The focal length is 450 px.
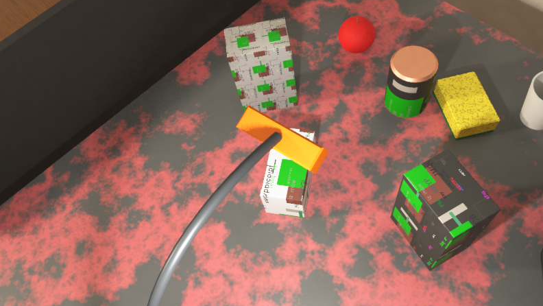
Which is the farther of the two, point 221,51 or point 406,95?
point 221,51

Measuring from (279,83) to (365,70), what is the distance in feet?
0.622

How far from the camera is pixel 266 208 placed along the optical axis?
73.1 centimetres

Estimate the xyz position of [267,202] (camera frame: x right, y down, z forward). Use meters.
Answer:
(-0.007, 0.076, 0.702)

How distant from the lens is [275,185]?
0.687 m

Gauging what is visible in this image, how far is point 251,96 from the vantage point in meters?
0.795

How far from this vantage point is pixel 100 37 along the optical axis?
84.4 centimetres

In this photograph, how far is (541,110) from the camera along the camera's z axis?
70.4 cm

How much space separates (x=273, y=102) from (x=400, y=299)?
39.2cm

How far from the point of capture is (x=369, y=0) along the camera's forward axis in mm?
943

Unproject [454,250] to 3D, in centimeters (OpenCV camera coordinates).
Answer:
(25.3, 13.5, 62.5)

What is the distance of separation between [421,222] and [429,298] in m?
0.130

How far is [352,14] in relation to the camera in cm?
93.1

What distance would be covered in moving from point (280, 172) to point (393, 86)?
0.237m

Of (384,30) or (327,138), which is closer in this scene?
(327,138)

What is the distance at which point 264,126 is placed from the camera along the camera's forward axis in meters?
0.441
